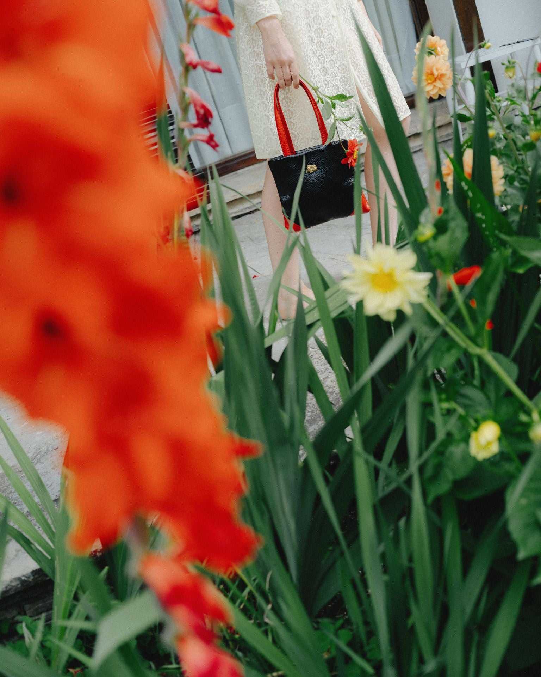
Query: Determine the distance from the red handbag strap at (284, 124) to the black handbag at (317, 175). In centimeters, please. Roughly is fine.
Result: 15
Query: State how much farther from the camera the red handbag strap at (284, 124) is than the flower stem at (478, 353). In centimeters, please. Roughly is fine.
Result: 112
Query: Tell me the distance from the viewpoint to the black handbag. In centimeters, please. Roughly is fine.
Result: 232
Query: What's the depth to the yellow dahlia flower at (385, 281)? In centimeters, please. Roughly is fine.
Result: 112
